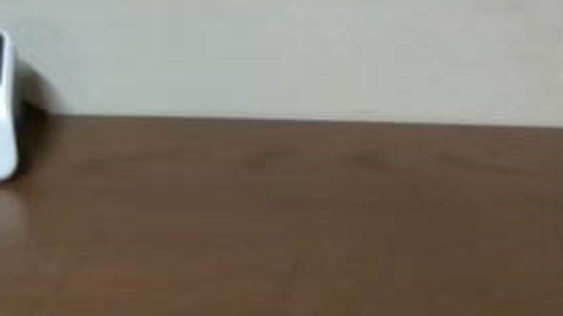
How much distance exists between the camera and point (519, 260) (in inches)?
16.82

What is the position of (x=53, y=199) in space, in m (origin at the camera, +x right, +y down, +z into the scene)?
(-0.167, 0.031, 0.476)

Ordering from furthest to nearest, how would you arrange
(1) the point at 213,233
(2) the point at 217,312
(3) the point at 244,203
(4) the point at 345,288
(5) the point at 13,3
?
1. (5) the point at 13,3
2. (3) the point at 244,203
3. (1) the point at 213,233
4. (4) the point at 345,288
5. (2) the point at 217,312

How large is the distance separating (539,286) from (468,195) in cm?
11.3

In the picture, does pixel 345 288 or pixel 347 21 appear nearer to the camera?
pixel 345 288

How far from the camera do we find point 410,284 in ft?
1.304

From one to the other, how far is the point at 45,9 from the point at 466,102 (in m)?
0.387

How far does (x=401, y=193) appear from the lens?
0.501 meters

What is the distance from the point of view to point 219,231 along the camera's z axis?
0.444 m

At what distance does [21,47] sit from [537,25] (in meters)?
0.456

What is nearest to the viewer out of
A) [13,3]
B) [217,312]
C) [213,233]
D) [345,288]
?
[217,312]

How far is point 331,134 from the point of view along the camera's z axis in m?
0.594

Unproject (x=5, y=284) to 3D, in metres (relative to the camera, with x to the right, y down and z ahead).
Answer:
(-0.166, 0.076, 0.382)

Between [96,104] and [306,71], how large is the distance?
0.198 m

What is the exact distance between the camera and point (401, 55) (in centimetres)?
60.0

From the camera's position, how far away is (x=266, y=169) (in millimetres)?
528

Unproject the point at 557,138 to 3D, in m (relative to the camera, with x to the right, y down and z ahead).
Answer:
(0.250, -0.017, 0.607)

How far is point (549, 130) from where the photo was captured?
62.1 cm

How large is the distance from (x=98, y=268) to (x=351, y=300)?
0.514 feet

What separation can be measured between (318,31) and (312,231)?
0.214m

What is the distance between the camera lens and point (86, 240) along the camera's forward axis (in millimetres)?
428

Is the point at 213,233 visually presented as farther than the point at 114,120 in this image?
No

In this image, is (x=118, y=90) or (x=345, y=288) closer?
(x=345, y=288)
